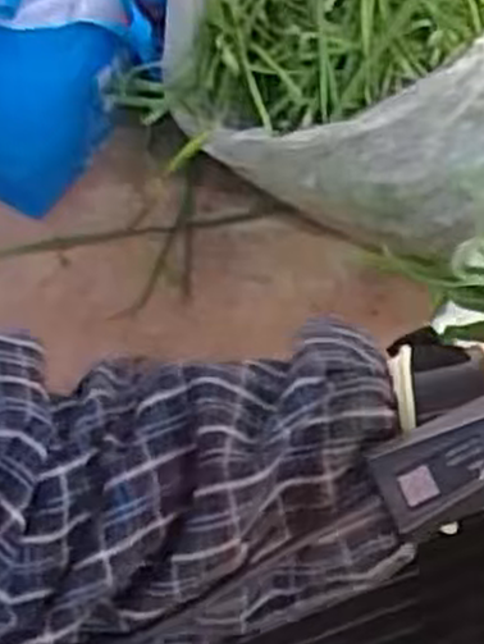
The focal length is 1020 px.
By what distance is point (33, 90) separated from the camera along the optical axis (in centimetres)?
99.2

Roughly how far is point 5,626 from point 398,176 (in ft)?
2.28

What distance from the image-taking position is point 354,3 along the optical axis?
965 millimetres

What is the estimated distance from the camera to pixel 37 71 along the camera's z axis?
97.8 centimetres

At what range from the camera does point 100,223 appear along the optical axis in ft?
3.64

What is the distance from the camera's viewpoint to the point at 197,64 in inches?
38.93

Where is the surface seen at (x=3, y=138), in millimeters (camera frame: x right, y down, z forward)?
(-233, -178, 1033)

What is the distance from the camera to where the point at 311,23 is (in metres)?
0.97

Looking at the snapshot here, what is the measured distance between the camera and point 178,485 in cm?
35.1

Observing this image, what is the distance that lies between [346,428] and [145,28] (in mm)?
724

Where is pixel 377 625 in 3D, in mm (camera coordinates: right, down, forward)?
(61, 138, 450)

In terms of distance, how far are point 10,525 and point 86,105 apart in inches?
30.32

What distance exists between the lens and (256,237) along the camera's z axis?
1.07 metres

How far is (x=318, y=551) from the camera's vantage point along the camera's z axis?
35.0 centimetres

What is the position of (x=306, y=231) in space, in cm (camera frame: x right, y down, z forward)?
(6.8, -9.3, 105.7)
